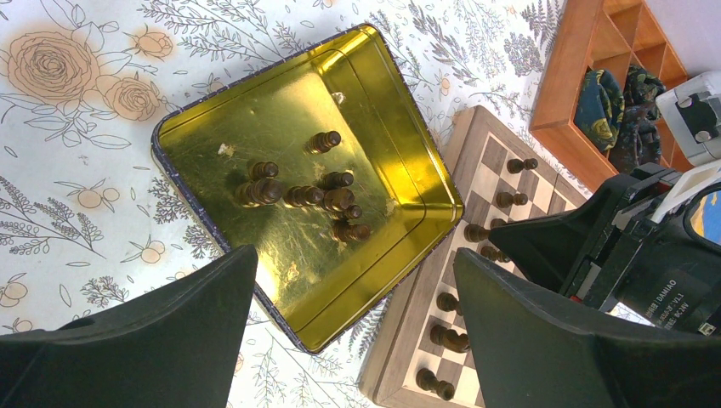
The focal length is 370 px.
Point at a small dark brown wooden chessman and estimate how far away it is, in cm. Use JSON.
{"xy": [517, 165], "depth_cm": 36.7}
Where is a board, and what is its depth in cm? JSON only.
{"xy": [484, 144], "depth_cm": 35.7}
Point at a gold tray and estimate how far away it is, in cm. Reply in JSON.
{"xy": [334, 89], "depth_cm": 29.4}
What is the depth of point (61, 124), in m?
0.209
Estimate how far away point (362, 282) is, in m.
0.288
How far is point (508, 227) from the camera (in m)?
0.292
